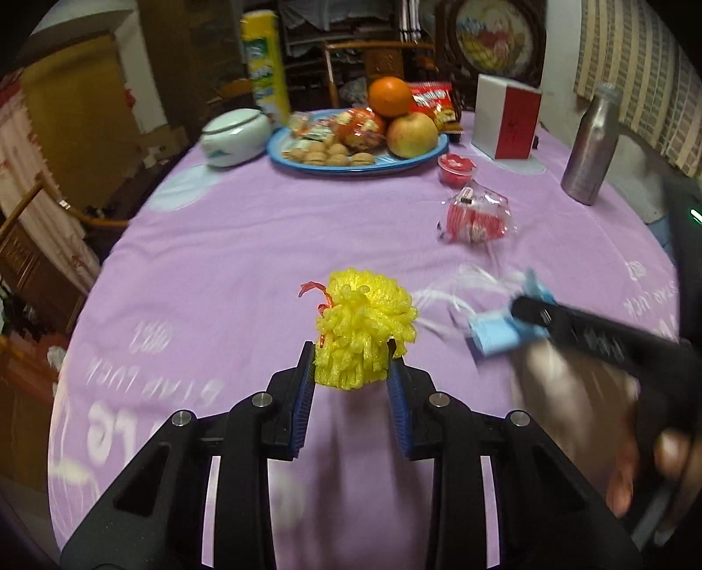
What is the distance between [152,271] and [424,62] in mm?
3052

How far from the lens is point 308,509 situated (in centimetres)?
12.6

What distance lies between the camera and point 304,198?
1.088 feet

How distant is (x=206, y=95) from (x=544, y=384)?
2.430 meters

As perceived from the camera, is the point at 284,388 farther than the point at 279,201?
No

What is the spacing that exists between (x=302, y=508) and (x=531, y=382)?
0.188 m

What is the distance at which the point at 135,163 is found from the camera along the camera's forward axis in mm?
1505

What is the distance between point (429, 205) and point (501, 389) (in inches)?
8.72

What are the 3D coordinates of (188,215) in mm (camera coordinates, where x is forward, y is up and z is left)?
(339, 95, 240)

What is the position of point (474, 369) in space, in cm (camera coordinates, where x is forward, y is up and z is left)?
(18.0, -6.7, -9.2)

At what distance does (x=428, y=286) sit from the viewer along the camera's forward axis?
0.231 meters

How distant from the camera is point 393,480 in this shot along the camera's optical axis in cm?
13.6

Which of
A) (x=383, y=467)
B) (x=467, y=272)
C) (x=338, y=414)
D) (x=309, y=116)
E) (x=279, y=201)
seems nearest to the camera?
(x=383, y=467)

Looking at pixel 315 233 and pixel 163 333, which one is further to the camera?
pixel 315 233

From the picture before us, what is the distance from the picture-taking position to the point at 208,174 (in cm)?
42.2

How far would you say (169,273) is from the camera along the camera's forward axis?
26.7 centimetres

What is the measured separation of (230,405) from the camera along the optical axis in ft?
0.572

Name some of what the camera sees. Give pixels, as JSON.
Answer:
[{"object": "yellow foam fruit net", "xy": [364, 325]}, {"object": "crinkled red-and-clear plastic wrapper", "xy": [476, 217]}]
